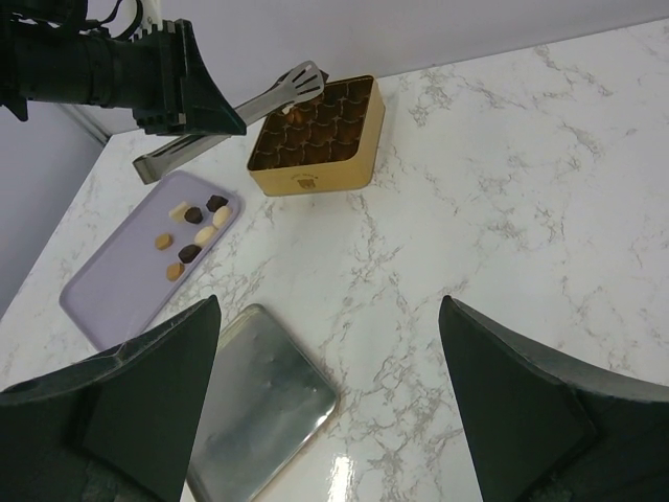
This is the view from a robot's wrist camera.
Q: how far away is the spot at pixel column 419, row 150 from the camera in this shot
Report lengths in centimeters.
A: 58.3 centimeters
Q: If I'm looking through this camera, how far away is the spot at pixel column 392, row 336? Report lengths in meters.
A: 0.451 meters
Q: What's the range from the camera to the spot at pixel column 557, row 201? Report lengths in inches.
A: 18.3 inches
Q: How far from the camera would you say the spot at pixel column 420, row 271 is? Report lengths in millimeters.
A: 481 millimeters
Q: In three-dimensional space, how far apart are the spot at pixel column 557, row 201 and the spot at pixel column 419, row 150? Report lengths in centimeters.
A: 19.9 centimeters
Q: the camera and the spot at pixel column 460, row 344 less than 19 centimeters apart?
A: Yes
